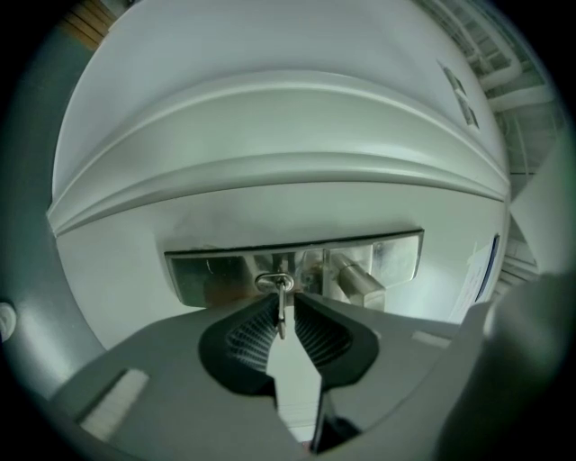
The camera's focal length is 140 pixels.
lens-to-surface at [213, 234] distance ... 12 centimetres
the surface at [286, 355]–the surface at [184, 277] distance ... 17 centimetres
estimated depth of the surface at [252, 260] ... 12 centimetres
